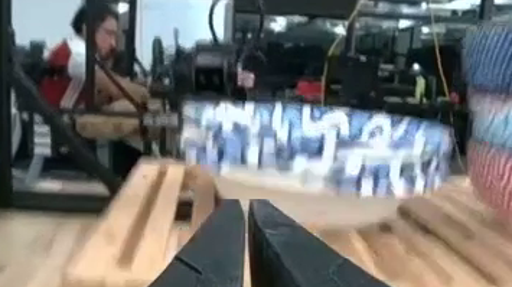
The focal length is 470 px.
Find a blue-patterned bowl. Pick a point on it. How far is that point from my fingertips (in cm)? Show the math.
Where the fingertips would meet: pixel (254, 226), depth ≈ 10.9 cm
Blue-patterned bowl: pixel (367, 153), depth ≈ 24.9 cm
Ahead = object depth − fingertip depth = 24.9 − 10.9 = 14.0 cm
Right of the fingertips ≈ 7.3 cm
Down from the fingertips ≈ -1.5 cm
Distance = √(ahead² + right² + down²) = √(14.0² + 7.3² + (-1.5)²) = 15.9 cm
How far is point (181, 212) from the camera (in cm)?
32.9
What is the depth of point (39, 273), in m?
0.575
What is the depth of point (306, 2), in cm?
507.0
